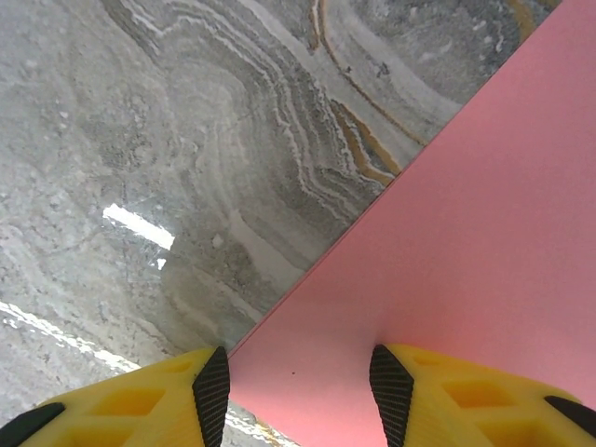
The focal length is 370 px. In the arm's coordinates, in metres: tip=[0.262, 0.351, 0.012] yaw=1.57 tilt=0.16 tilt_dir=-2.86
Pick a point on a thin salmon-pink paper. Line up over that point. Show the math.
Thin salmon-pink paper: at (468, 263)
Spot straight below the gripper: (303, 361)
Error right in the image ≈ 0.038 m
Error up in the image ≈ 0.028 m
Image right, in the arm's axes = (cos(yaw), sin(yaw)) = (cos(1.57), sin(1.57)) = (0.001, 1.000)
Image up, in the arm's axes = (-sin(yaw), cos(yaw)) = (-1.000, 0.001)
Move = error right · image right + error up · image up = 0.038 · (0.001, 1.000) + 0.028 · (-1.000, 0.001) = (-0.028, 0.038) m
New position = tip + move = (0.262, 0.351) + (-0.028, 0.038) = (0.234, 0.389) m
Distance to move = √((-0.028)² + 0.038²) = 0.047 m
Already lined up (within 0.02 m)? 0.047 ≥ 0.02, so no
